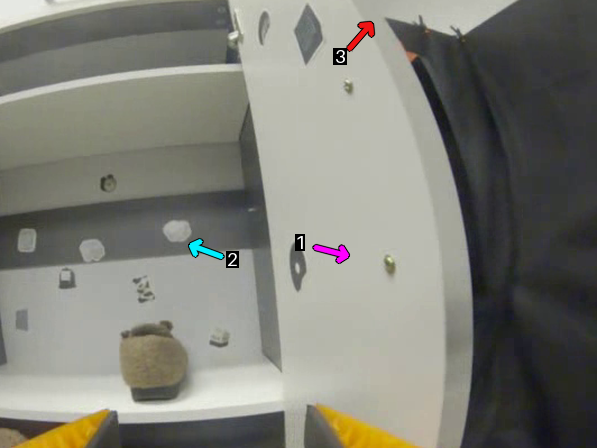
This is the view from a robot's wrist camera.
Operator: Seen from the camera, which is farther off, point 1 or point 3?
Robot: point 1
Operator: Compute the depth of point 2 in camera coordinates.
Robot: approximately 644 mm
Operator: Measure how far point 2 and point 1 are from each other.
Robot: approximately 492 mm
